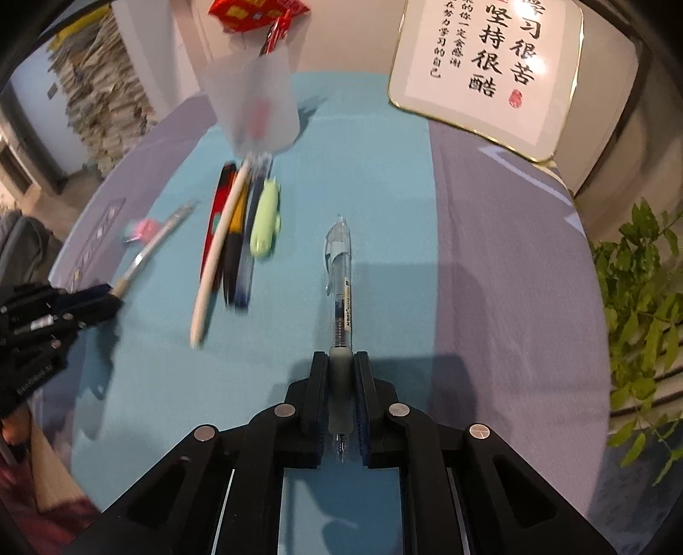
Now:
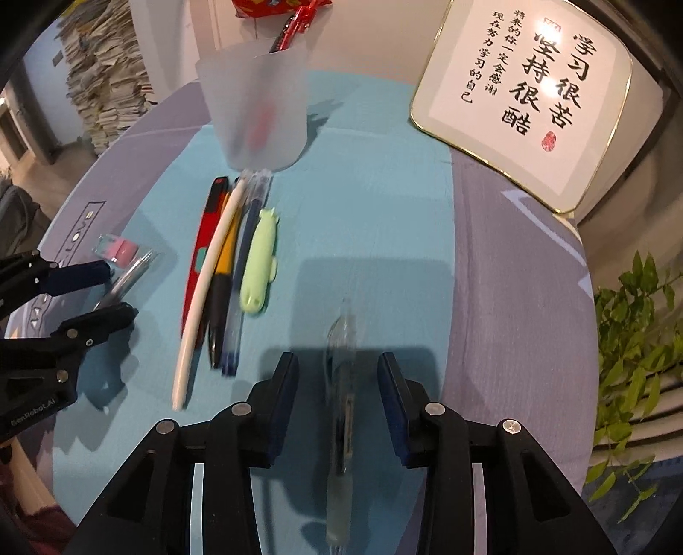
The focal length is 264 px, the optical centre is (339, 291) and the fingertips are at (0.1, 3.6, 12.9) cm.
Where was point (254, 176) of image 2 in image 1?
[257, 160]
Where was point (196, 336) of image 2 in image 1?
[212, 281]
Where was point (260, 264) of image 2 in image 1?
[266, 218]
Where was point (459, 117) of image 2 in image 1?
[431, 91]
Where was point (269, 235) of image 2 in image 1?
[272, 198]
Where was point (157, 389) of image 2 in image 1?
[176, 332]
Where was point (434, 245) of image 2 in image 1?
[417, 199]
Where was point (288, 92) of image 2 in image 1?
[279, 88]
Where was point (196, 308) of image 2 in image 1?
[212, 258]
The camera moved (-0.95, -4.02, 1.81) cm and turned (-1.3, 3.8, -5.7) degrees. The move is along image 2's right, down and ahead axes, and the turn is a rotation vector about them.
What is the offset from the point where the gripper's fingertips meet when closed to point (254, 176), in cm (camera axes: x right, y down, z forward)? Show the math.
In image 1: (257, 160)
Lens distortion: too large to triangulate
Estimated depth ≈ 16.9 cm
Right of the camera ≈ -6.1 cm
Down from the camera ≈ -8.2 cm
From the fingertips = (right, down, depth) − fingertips = (-6.1, -8.2, 16.9) − (0.1, 3.6, 12.9) = (-6.2, -11.8, 4.0) cm
Between the fingers? no
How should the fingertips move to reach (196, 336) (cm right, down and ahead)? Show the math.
In image 1: (212, 281)
Lens distortion: too large to triangulate
Estimated depth ≈ 12.2 cm
Right of the camera ≈ -7.5 cm
Down from the camera ≈ 2.3 cm
From the fingertips = (right, down, depth) − fingertips = (-7.5, 2.3, 12.2) − (0.1, 3.6, 12.9) = (-7.6, -1.3, -0.7) cm
Between the fingers? no
